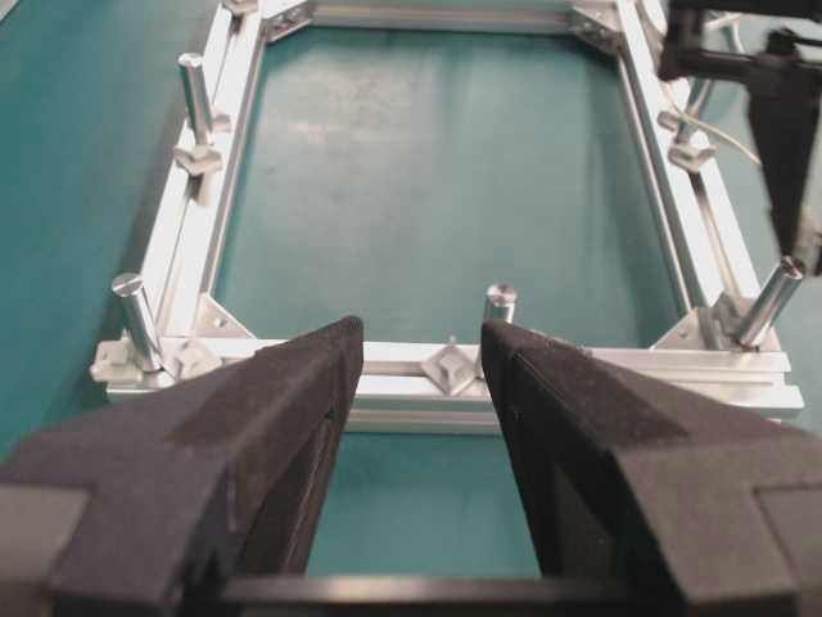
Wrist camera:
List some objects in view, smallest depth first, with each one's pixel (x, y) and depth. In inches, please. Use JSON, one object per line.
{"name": "metal cylindrical post", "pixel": [500, 302], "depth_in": 12.7}
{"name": "metal cylindrical post", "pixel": [138, 314], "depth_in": 13.1}
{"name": "metal cylindrical post", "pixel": [786, 277], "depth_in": 13.3}
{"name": "metal cylindrical post", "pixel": [190, 66], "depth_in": 16.2}
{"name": "silver aluminum frame", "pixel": [708, 256], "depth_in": 16.6}

